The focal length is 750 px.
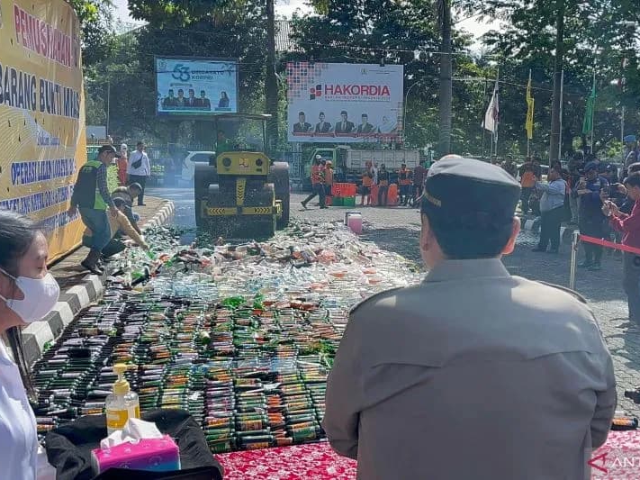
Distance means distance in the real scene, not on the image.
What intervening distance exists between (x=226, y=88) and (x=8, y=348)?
1298 inches

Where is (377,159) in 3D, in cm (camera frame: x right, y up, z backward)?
(245, 340, -3159)

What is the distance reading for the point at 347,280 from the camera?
31.3ft

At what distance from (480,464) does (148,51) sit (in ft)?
130

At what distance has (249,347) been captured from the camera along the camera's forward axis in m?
6.34

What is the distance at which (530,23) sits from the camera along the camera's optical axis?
61.3 ft

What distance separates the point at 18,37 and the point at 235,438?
21.7 feet

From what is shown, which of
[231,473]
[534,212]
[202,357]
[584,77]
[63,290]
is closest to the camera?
[231,473]

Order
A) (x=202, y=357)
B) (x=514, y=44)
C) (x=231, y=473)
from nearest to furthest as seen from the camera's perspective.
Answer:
1. (x=231, y=473)
2. (x=202, y=357)
3. (x=514, y=44)

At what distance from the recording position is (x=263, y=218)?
542 inches

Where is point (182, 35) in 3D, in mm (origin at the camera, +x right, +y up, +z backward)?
(-7086, 10518, -38505)

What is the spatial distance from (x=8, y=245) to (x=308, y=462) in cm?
218

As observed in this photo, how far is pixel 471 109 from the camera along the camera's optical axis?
41981 mm

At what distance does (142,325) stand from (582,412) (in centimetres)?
574

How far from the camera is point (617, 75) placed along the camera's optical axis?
59.4ft

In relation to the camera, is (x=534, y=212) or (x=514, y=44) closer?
(x=534, y=212)

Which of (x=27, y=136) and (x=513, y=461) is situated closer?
(x=513, y=461)

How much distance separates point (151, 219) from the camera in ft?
52.7

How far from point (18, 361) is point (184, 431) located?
0.85m

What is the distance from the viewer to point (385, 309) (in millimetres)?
1787

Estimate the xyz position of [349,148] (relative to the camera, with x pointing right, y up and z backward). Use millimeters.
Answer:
(1304, 4026, -32670)

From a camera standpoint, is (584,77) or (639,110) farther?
(584,77)

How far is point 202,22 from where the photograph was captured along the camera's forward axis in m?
38.3
